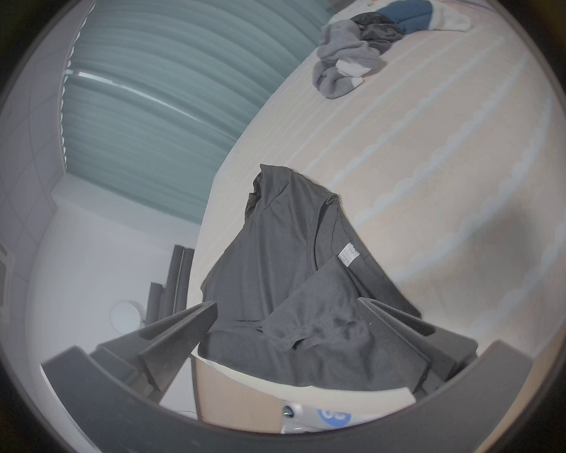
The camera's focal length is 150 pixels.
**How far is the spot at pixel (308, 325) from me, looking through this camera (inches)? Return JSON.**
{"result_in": 6.6}

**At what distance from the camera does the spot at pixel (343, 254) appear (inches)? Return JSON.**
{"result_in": 6.9}

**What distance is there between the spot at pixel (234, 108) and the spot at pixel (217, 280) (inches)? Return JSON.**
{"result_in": 59.5}

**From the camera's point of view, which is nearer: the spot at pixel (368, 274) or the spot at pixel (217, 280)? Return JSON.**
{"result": "spot at pixel (368, 274)"}

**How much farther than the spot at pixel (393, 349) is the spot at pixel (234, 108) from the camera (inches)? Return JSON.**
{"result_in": 45.2}

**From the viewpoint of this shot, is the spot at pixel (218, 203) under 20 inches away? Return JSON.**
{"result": false}

